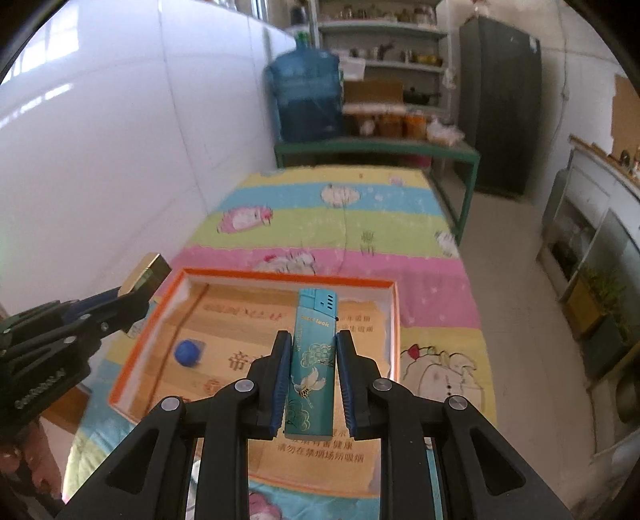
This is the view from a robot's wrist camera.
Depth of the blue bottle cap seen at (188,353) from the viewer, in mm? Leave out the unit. 244
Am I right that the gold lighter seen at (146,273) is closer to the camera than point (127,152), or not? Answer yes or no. Yes
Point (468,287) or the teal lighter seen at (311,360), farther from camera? point (468,287)
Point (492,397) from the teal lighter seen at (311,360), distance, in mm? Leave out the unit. 225
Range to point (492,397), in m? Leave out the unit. 0.187
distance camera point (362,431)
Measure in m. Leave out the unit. 0.065
